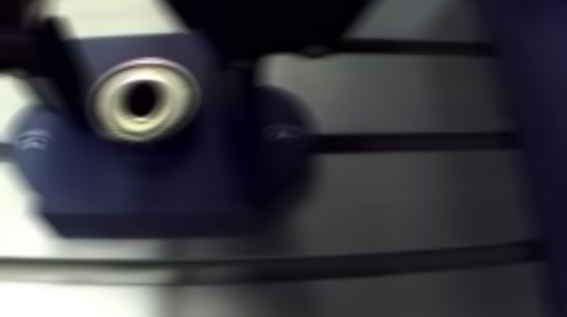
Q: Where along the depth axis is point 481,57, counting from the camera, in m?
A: 0.236 m
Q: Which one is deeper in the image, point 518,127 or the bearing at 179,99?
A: Point 518,127
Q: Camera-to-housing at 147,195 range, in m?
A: 0.166 m
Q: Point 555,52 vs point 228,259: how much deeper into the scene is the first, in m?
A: 0.050 m
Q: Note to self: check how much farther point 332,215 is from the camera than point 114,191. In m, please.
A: 0.027 m
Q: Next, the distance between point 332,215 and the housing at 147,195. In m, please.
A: 0.068 m
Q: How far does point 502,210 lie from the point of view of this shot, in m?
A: 0.198 m
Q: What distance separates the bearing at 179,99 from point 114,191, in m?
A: 0.037 m
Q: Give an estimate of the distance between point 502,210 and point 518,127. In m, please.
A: 0.038 m
